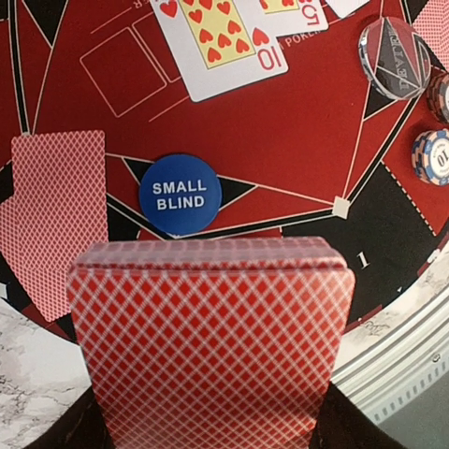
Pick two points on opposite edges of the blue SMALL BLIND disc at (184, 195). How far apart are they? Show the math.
Real span ≈ 4.9 cm
Opposite edges: (138, 195), (222, 195)
Apparent span = 222 - 138 = 84 px
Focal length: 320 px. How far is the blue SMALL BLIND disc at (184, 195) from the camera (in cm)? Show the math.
Distance from the camera = focal length × real span / apparent span = 320 × 4.9 / 84 = 18.7 cm
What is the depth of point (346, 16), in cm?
16.4
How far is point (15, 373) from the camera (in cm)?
21.6
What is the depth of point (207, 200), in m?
0.19
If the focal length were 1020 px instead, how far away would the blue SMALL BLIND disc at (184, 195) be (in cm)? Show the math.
Distance from the camera = focal length × real span / apparent span = 1020 × 4.9 / 84 = 59.5 cm
